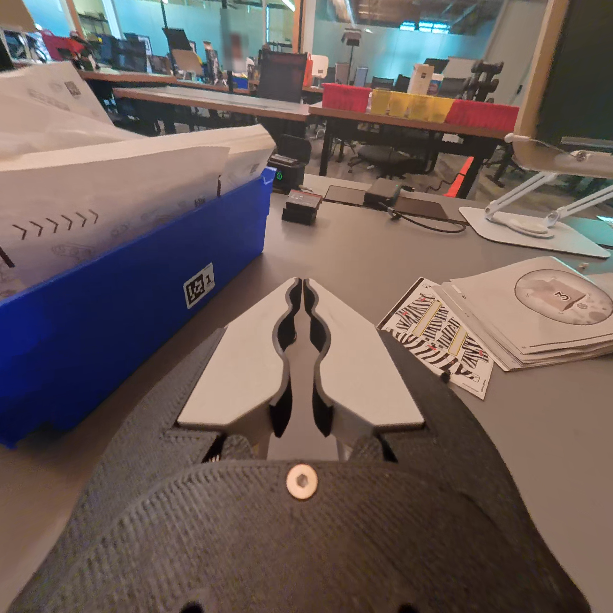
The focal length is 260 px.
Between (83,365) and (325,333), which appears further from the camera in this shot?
(83,365)

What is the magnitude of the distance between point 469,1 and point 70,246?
26.934 feet

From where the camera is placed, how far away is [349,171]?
3.44m

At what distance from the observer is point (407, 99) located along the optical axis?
1.37 metres

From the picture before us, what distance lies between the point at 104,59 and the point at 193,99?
2465mm

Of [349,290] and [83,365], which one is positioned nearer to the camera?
[83,365]

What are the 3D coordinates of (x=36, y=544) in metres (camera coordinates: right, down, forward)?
(-0.132, 0.117, 0.126)

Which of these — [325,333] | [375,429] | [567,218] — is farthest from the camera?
[567,218]

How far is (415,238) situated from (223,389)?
441 millimetres

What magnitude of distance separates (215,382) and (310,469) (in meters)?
0.04

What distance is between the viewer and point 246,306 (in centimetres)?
26.8

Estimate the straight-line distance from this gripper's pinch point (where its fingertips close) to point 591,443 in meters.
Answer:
0.24

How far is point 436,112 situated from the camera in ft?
4.50

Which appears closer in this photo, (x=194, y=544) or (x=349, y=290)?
(x=194, y=544)

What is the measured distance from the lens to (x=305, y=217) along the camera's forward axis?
0.42 metres

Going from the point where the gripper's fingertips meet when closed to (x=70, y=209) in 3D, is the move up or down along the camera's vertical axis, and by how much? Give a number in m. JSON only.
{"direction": "up", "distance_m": 0.034}

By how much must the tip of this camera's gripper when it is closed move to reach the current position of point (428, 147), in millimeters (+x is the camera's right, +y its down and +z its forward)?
(753, -965, 1437)

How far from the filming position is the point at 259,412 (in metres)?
0.07

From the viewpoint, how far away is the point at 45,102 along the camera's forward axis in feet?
0.81

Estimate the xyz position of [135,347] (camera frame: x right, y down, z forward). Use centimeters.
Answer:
(-12.5, 3.0, 18.8)

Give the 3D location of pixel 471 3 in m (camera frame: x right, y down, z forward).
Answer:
(3.178, -5.837, 4.957)

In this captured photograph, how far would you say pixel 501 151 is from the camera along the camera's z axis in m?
4.69

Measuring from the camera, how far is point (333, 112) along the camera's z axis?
4.690 feet

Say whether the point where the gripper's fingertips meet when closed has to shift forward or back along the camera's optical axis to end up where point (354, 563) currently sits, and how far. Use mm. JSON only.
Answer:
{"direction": "back", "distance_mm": 112}

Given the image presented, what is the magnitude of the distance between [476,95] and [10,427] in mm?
2361

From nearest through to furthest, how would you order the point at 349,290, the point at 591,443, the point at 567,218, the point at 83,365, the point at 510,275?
the point at 83,365 < the point at 591,443 < the point at 349,290 < the point at 510,275 < the point at 567,218

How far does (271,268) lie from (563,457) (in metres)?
0.31
